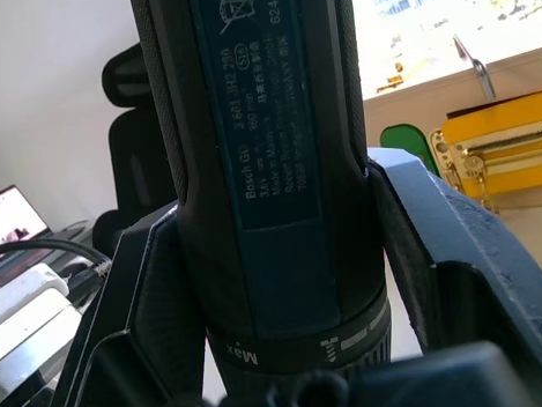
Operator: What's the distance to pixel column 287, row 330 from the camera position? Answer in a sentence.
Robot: The depth is 0.078 meters.
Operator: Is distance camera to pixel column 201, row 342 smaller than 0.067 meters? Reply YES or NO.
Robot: NO
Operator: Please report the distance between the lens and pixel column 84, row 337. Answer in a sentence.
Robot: Pixel column 84, row 337 sits about 0.063 meters away.
